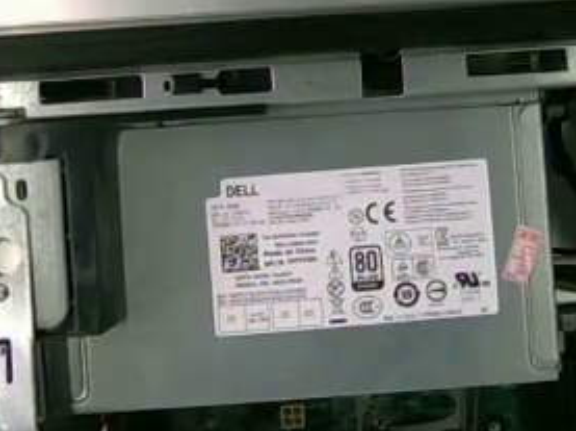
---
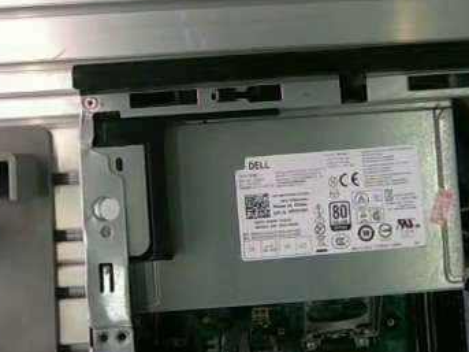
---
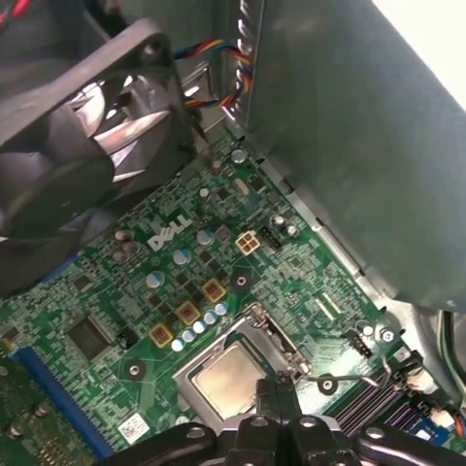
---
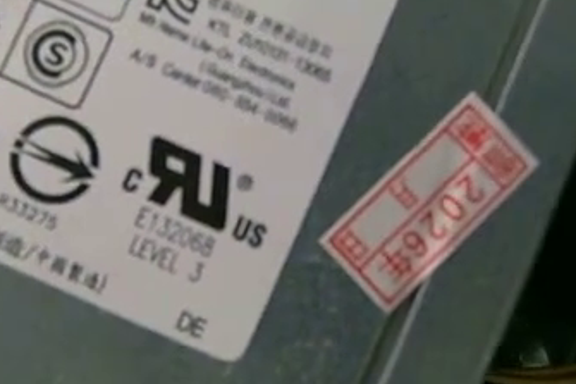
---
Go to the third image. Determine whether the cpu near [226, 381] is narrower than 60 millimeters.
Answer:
Yes.
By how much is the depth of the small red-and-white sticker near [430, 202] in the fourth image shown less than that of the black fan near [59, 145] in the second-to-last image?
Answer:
57 millimeters.
